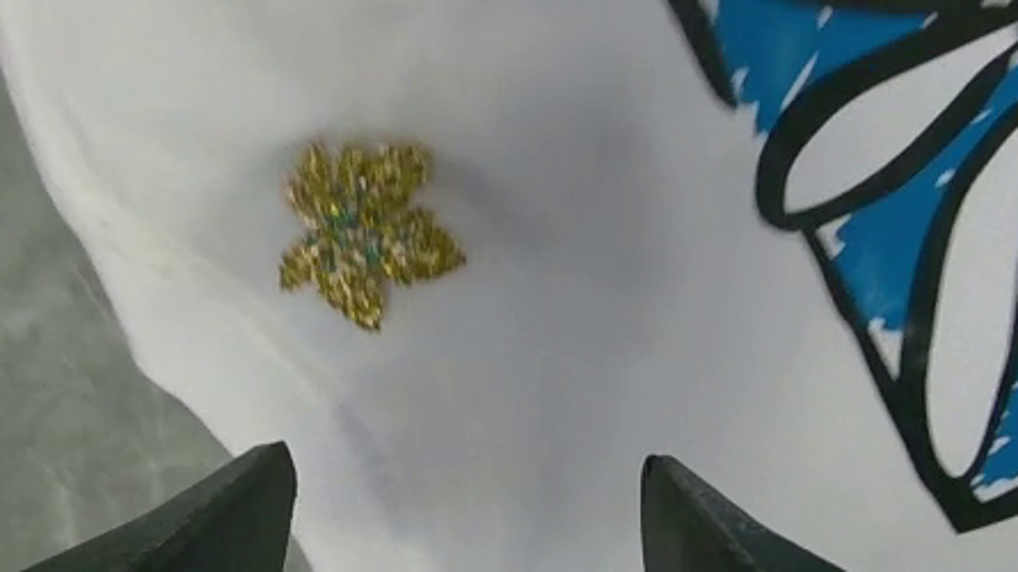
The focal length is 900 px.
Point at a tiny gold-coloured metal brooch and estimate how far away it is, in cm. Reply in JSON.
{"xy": [369, 241], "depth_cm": 20.7}
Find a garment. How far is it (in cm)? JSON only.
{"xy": [820, 202], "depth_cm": 20.6}
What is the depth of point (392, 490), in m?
0.231
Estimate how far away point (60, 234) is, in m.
0.204
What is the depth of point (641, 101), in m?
0.197
